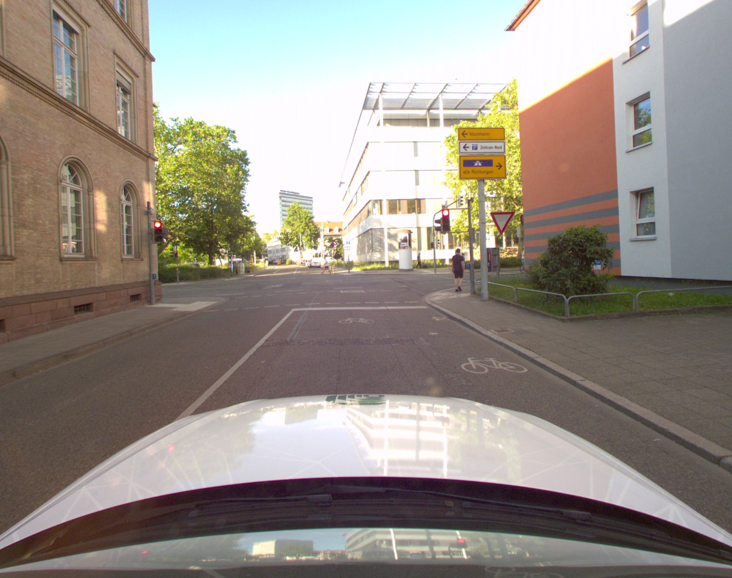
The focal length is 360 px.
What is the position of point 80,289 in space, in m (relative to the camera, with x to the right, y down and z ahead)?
(-8.04, 0.02, 9.82)

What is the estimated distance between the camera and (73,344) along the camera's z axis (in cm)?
721

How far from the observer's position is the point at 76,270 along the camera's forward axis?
9.66 meters

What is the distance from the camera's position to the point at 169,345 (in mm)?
7307

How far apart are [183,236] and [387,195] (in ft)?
82.2

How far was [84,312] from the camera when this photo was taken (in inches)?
394

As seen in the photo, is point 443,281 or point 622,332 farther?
point 443,281

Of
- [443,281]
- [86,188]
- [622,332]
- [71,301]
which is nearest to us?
[622,332]

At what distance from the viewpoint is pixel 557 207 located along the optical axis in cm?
1490

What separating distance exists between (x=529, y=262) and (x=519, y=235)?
25.6 feet

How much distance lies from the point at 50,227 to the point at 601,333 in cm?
1247

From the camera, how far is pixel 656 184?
10.6 metres

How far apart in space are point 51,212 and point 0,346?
3.49 meters

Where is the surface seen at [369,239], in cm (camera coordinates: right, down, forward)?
(42, -681, 4901)

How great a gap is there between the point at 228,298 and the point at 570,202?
1505 cm

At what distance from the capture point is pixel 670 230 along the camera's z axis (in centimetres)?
1042

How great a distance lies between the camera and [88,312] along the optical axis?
10175 millimetres

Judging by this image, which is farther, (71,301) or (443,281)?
(443,281)

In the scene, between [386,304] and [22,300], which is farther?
[386,304]

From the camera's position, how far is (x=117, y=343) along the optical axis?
307 inches

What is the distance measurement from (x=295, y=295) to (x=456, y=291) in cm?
677

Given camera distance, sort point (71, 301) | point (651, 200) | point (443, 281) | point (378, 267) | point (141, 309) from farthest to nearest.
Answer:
point (378, 267) > point (443, 281) > point (141, 309) > point (651, 200) > point (71, 301)

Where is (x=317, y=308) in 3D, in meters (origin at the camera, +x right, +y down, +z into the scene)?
(-1.53, 0.58, 11.34)
